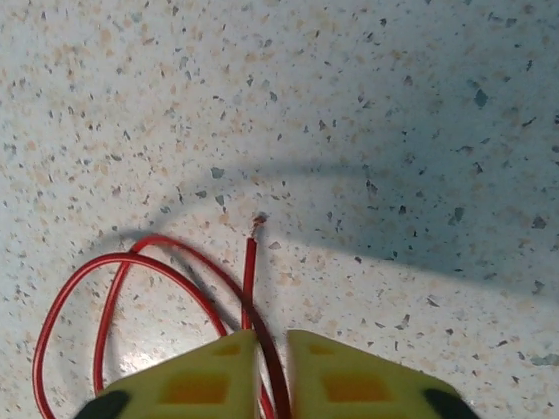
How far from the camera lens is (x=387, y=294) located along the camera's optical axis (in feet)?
0.385

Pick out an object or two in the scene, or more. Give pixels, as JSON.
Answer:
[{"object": "red cable", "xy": [128, 258]}]

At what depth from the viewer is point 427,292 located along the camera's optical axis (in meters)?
0.115

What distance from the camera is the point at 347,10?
0.109m

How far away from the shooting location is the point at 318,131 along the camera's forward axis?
0.380 ft

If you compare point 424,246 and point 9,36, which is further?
point 9,36

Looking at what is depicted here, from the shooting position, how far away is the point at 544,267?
0.107 meters

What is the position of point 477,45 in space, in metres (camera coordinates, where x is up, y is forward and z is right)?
(0.043, 0.103, 0.052)

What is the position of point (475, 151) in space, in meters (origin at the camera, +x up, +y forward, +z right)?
(0.016, 0.107, 0.053)

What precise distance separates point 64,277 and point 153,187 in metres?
0.052

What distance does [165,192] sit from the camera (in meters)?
0.130

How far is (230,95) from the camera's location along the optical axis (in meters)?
0.120

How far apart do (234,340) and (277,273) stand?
0.043 meters

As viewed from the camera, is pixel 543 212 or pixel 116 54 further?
pixel 116 54

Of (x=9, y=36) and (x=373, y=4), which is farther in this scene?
(x=9, y=36)

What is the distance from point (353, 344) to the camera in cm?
12.2

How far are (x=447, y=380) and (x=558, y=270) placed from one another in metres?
0.044
